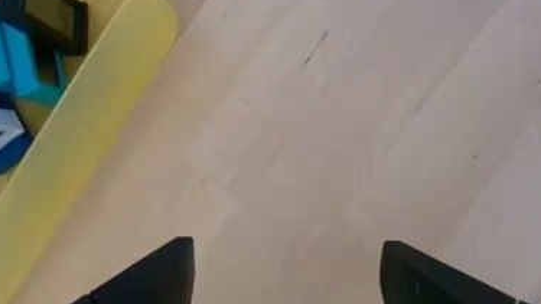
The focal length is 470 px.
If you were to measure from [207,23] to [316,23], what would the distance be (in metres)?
0.066

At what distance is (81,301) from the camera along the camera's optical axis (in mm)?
69

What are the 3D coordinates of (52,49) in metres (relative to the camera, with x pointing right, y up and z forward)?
(-0.139, 0.065, 0.291)

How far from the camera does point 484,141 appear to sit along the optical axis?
24.4 centimetres

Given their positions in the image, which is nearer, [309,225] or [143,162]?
[309,225]

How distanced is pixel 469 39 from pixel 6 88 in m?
0.265

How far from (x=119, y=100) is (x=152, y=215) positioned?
7.1 cm

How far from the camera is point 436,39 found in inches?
10.07

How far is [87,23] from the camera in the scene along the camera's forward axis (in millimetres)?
302

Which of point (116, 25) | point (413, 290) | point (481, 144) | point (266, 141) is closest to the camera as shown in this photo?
point (413, 290)

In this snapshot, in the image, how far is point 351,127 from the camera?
0.259m

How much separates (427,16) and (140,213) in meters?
0.197

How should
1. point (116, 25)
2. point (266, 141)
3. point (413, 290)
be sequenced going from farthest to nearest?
1. point (266, 141)
2. point (116, 25)
3. point (413, 290)

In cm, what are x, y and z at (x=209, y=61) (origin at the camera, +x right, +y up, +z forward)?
(-3.7, 5.4, 28.2)

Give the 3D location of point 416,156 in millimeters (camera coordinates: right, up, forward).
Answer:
(76, -3, 250)

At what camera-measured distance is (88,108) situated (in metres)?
0.243

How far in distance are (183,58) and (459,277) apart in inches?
9.16

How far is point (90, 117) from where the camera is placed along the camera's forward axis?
249mm

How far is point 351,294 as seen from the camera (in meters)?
0.247

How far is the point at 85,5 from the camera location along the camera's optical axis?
0.302m

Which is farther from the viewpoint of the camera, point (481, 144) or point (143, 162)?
point (143, 162)

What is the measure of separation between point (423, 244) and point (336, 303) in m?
0.055

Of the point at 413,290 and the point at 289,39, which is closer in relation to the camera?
the point at 413,290
